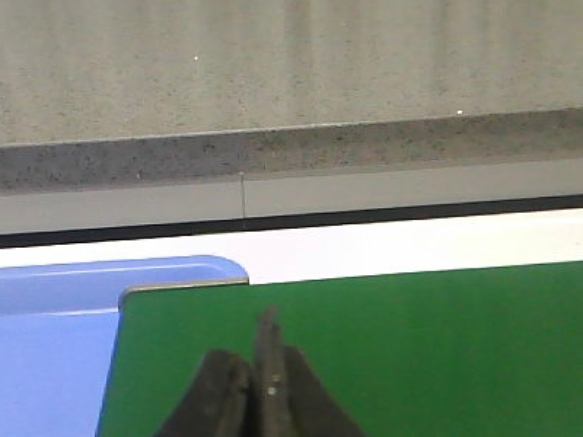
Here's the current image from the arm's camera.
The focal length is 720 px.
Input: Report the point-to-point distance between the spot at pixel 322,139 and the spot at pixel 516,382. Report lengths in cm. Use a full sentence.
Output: distance from the spot at pixel 322,139 to the spot at pixel 516,382 is roughly 27.0 cm
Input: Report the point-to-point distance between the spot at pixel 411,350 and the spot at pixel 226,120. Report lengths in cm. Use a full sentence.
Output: distance from the spot at pixel 411,350 to the spot at pixel 226,120 is roughly 27.7 cm
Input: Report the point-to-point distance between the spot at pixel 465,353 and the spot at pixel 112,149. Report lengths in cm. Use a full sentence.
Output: distance from the spot at pixel 465,353 to the spot at pixel 112,149 is roughly 32.2 cm
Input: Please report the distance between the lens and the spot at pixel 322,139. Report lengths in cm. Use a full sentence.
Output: In camera coordinates, the spot at pixel 322,139 has a depth of 57.2 cm.
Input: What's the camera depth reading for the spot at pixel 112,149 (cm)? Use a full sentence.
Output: The range from the camera to the spot at pixel 112,149 is 56.4 cm.
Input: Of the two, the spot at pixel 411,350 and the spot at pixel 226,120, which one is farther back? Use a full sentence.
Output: Of the spot at pixel 411,350 and the spot at pixel 226,120, the more remote from the camera is the spot at pixel 226,120.
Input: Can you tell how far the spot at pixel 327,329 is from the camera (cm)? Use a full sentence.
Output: The camera sees the spot at pixel 327,329 at a depth of 39.7 cm.
